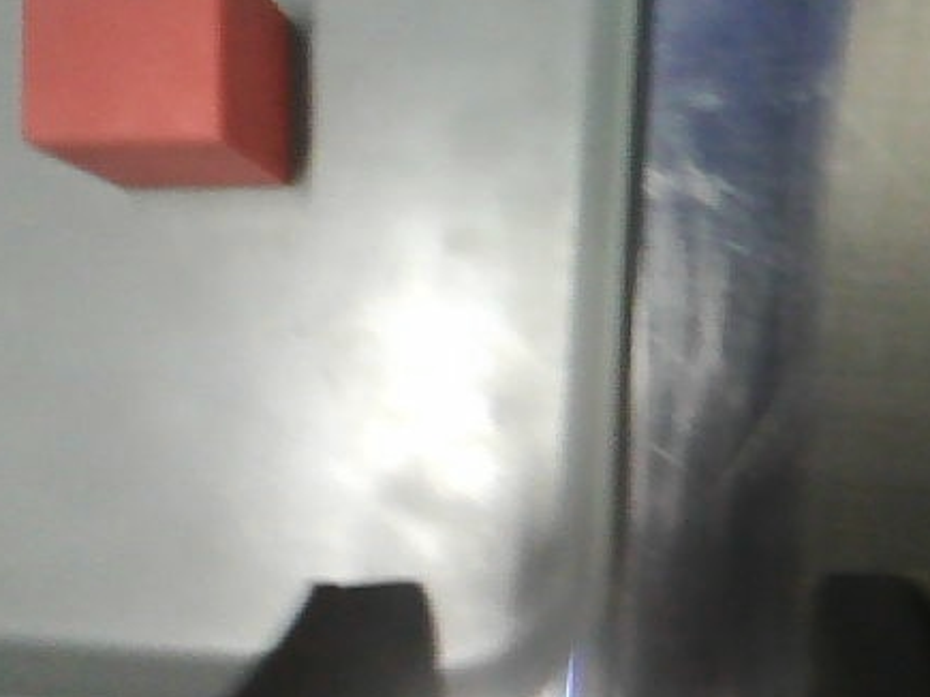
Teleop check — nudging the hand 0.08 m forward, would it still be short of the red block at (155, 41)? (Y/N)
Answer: Y
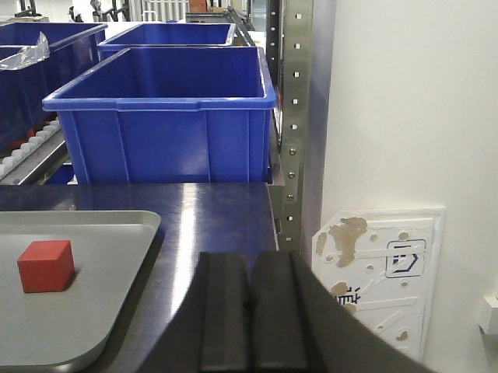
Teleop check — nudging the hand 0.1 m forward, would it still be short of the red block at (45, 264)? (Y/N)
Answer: Y
